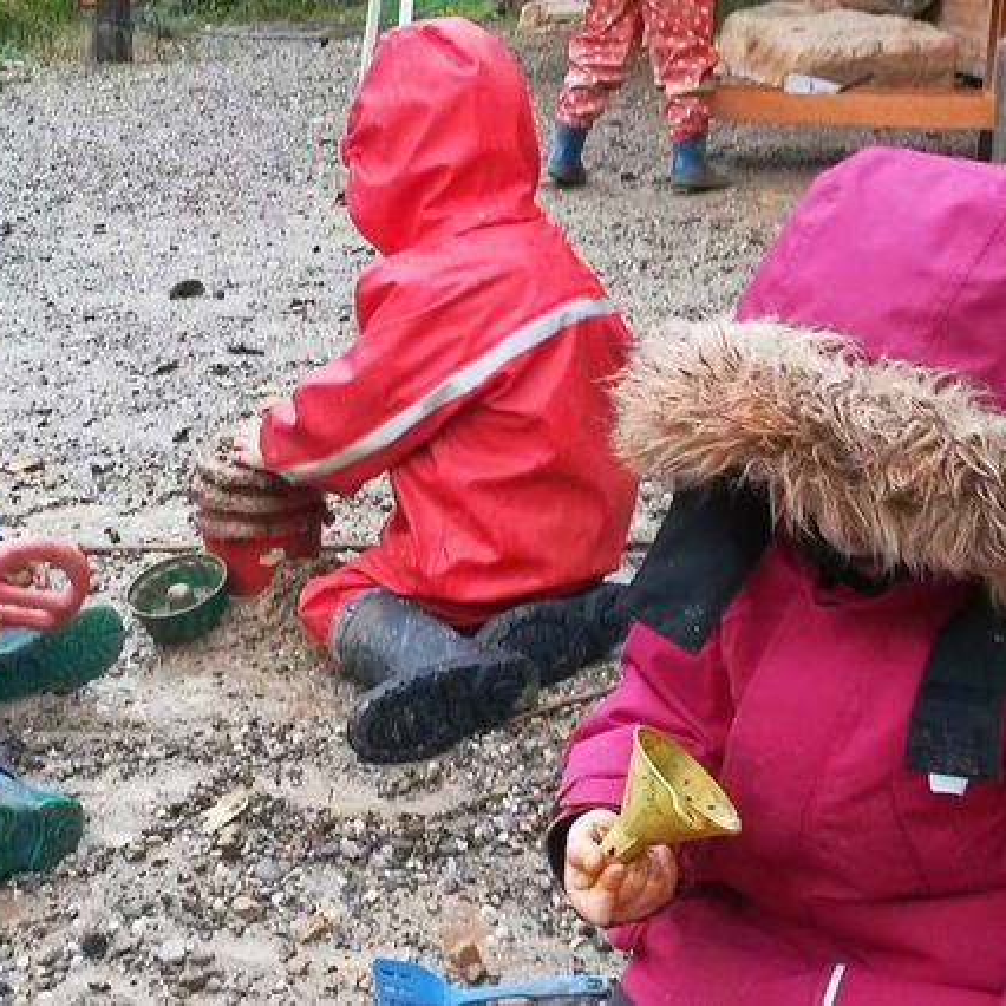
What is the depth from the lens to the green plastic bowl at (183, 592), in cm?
352.9
